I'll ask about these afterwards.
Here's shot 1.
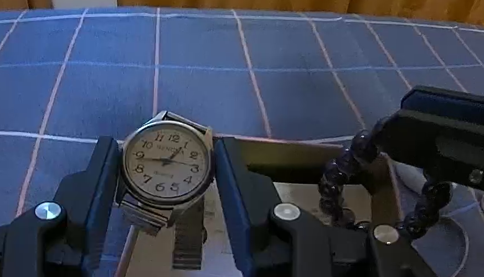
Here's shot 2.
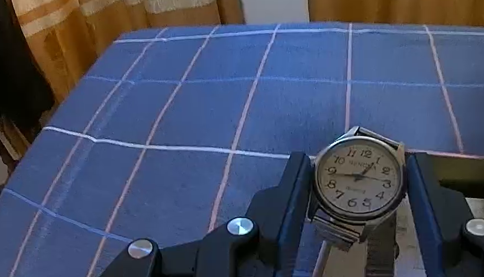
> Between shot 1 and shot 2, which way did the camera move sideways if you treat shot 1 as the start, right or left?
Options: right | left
left
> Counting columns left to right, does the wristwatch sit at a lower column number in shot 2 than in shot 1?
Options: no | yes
no
